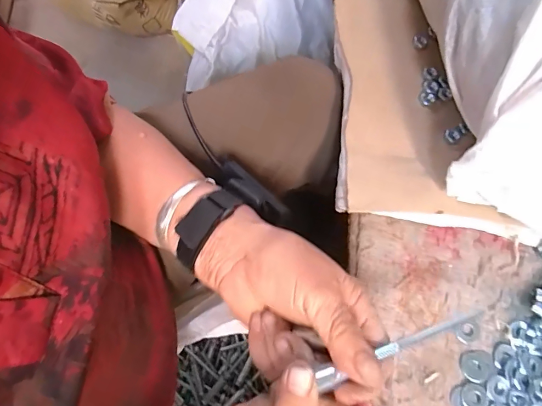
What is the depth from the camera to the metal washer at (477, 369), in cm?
29.4
